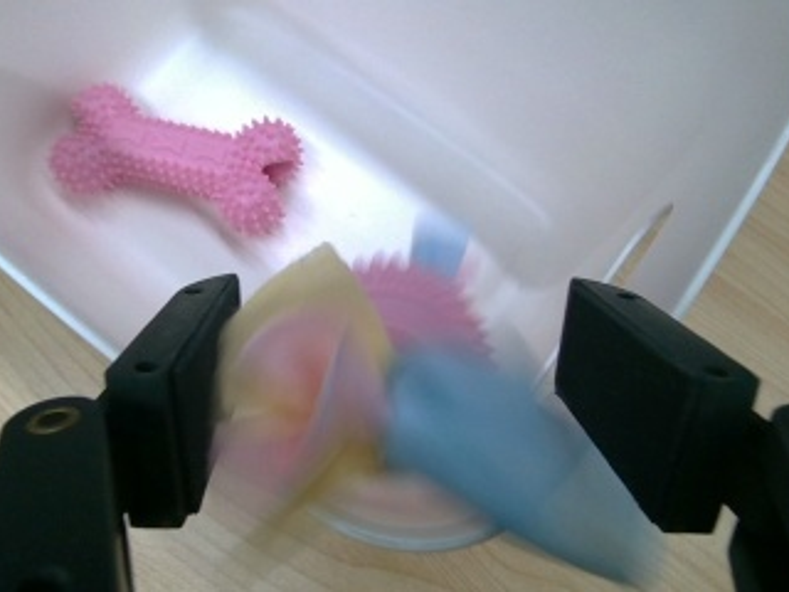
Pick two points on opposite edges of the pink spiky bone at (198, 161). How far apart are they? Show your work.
Actual size ≈ 10.7 cm
Endpoints: (72, 130), (285, 184)
Apparent size = √((285 − 72)² + (184 − 130)²) = 220 px
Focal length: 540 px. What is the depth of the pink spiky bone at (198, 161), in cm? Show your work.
Distance = focal length × actual size / apparent size = 540 × 10.7 / 220 = 26.3 cm
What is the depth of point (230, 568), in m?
0.23
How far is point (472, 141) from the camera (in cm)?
27.0
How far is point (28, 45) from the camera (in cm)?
23.1
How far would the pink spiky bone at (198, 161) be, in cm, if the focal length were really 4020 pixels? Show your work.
Distance = focal length × actual size / apparent size = 4020 × 10.7 / 220 = 195.5 cm
